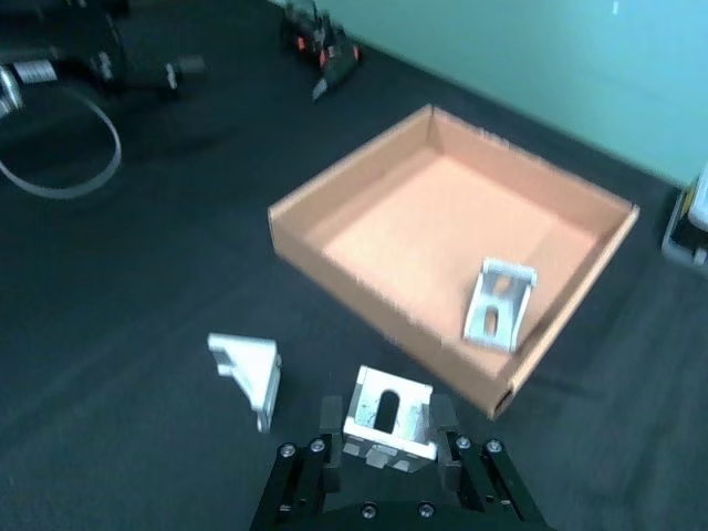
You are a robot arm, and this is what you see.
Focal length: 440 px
Q: So which is further, pixel (462, 343) or pixel (478, 247)?
A: pixel (478, 247)
Q: Which is closest to the camera between pixel (289, 330) and pixel (185, 141)?
A: pixel (289, 330)
Q: Camera-wise, pixel (22, 294) or pixel (488, 427), which is closer?
A: pixel (488, 427)
Q: I'd like the distance from the camera to pixel (667, 341). Report lengths in centimeters.
A: around 30.9 centimeters
Q: Length of the straight line joining pixel (462, 343) and pixel (185, 141) in centimeters?
A: around 32.4 centimeters
Q: Calculate the distance from pixel (488, 427) to pixel (289, 330). Report lengths in centimeters.
A: around 14.1 centimeters
Q: How far is it from pixel (478, 247) over to pixel (667, 341) in centimeters?
A: around 14.8 centimeters
